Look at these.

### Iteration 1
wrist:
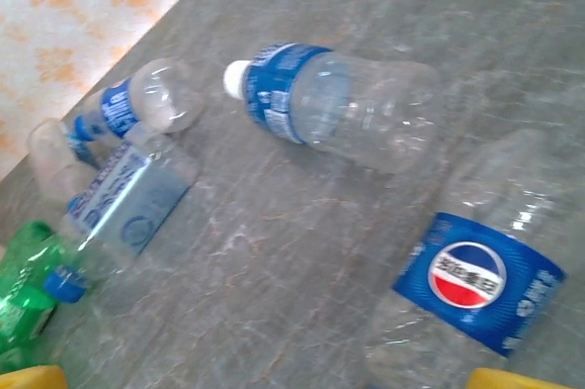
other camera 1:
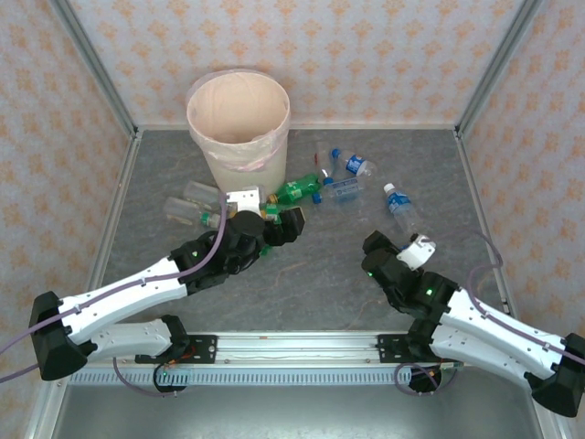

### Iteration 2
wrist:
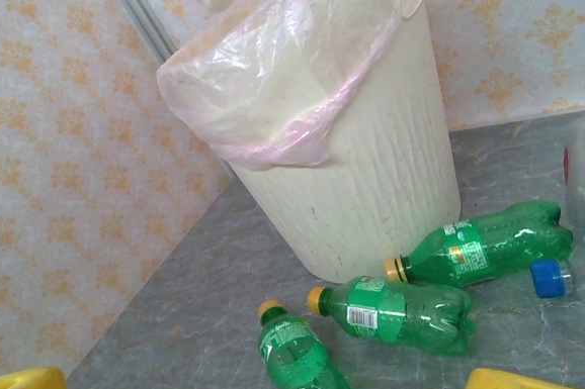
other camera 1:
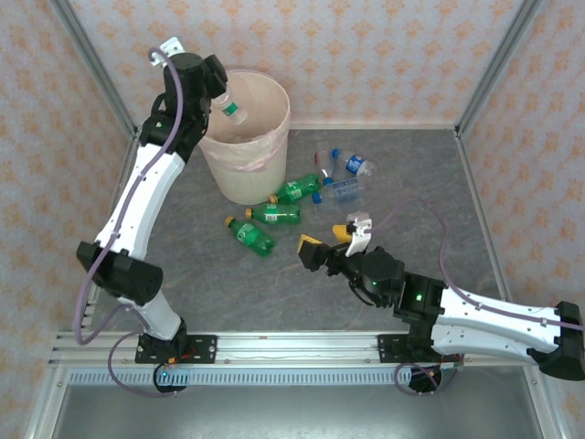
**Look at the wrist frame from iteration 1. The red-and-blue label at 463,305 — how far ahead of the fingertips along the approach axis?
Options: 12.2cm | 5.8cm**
5.8cm

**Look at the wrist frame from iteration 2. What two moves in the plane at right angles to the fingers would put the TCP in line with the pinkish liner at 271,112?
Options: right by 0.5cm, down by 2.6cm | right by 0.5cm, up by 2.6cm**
right by 0.5cm, up by 2.6cm

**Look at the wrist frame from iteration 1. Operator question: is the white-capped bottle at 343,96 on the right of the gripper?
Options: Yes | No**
Yes

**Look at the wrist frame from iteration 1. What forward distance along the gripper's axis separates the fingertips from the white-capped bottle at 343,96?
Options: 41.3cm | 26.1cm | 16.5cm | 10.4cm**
16.5cm

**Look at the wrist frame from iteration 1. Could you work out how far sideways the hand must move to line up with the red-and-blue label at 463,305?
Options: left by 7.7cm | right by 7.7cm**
right by 7.7cm

